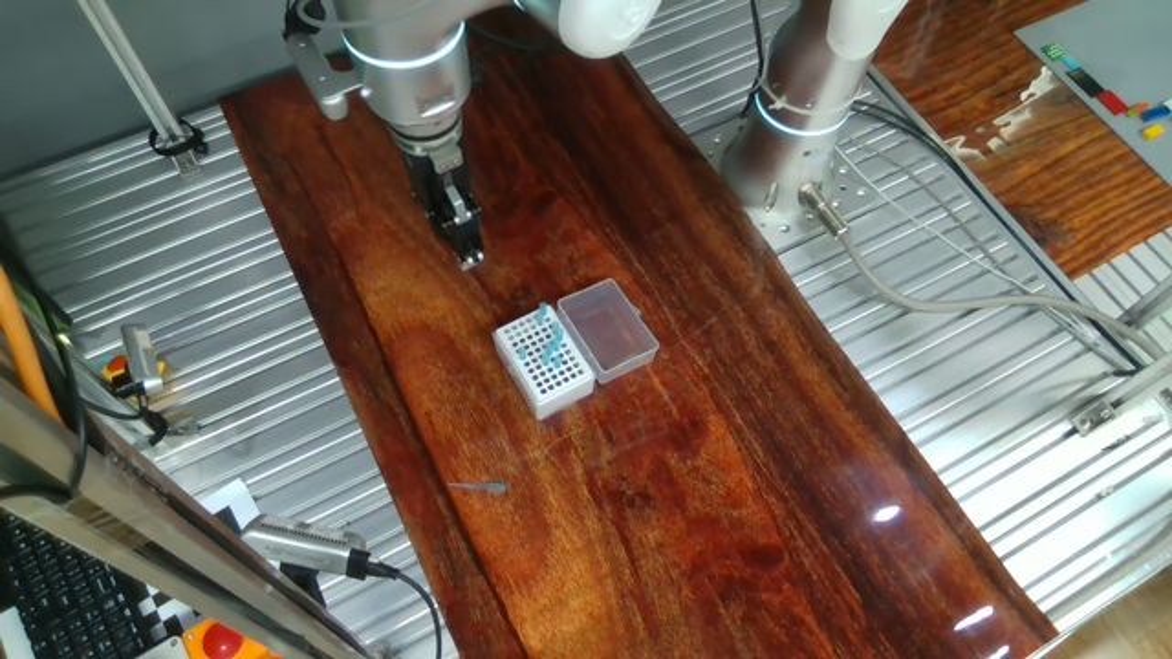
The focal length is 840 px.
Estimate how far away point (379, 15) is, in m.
0.64
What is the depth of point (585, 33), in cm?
62.6
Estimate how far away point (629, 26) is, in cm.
64.7
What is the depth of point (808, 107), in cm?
103.8
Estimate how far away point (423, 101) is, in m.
0.72
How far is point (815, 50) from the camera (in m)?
0.96
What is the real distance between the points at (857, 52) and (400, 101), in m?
0.54
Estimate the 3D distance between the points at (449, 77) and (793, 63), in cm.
46.9
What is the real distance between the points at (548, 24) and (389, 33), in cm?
12.3
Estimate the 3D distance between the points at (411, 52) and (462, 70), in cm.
6.8
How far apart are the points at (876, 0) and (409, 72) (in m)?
0.51
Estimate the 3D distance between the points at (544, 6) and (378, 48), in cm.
13.9
